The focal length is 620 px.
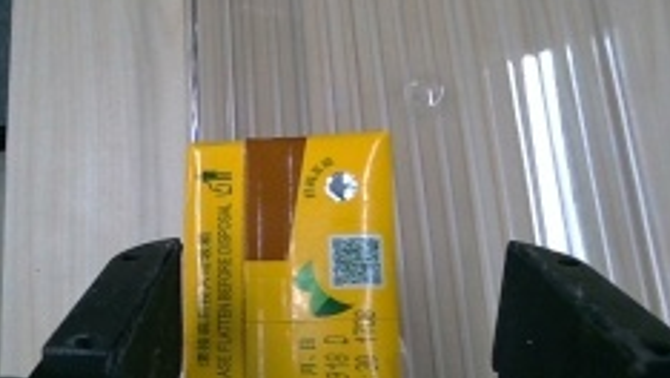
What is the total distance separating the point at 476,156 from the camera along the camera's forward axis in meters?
0.245

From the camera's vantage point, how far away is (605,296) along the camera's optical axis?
3.24 inches

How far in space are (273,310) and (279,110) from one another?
0.149 meters

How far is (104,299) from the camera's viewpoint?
0.246 ft

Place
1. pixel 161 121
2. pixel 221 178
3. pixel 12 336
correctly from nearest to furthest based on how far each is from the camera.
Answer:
1. pixel 221 178
2. pixel 12 336
3. pixel 161 121

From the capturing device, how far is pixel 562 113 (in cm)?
25.2

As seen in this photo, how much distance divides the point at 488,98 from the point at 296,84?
7.5cm

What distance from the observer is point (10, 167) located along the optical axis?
9.28 inches

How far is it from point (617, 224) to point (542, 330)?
0.167m

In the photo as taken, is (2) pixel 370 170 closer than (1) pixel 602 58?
Yes

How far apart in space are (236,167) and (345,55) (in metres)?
0.149

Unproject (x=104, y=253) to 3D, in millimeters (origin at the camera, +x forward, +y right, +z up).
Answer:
(226, -87, -24)

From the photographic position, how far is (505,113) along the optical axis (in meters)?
0.251

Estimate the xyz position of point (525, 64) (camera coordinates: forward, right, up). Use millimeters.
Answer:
(258, 74, 49)

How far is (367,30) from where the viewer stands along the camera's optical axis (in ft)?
0.858

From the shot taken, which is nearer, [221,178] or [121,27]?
[221,178]

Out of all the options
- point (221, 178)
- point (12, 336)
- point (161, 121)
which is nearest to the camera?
point (221, 178)

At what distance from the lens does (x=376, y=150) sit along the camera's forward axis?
12.0 centimetres

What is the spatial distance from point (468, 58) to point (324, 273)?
0.170m

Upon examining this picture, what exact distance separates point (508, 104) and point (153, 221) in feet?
0.474

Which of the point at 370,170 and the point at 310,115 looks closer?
the point at 370,170

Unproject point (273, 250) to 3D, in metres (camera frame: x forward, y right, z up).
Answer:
(0.113, -0.011, -0.011)

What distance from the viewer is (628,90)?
0.839 feet
